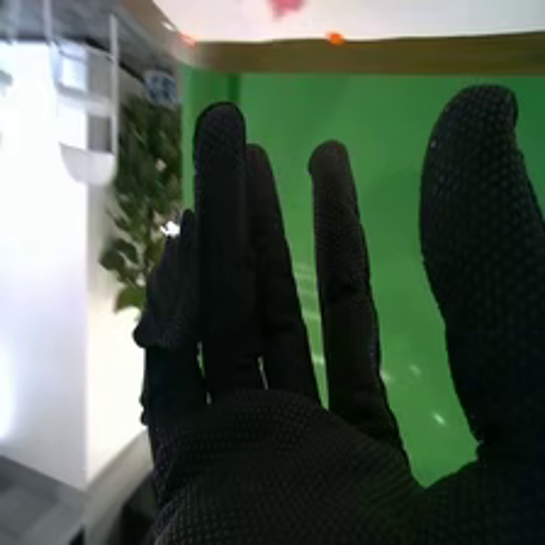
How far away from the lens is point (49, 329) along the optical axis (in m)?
2.739

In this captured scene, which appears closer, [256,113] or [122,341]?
[256,113]

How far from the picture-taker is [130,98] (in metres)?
2.785

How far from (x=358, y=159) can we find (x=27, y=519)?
3.481 m

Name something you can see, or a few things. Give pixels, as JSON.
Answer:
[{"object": "pink flower", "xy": [288, 6]}]

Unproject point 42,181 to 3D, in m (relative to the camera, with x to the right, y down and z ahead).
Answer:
(-2.277, -0.492, 2.666)

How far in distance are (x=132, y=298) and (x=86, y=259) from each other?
492mm

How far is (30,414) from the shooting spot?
111.13 inches

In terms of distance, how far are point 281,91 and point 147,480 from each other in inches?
128.96

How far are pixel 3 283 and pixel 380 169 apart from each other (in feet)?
11.973

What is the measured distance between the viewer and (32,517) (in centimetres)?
263.6

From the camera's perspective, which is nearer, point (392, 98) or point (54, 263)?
point (392, 98)

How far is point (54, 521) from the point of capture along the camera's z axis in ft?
8.646

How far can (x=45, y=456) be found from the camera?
2816 mm

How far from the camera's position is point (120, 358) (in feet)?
9.958

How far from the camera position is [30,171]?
105.55 inches

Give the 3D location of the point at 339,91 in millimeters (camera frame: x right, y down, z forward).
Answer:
(258, -405, 1100)
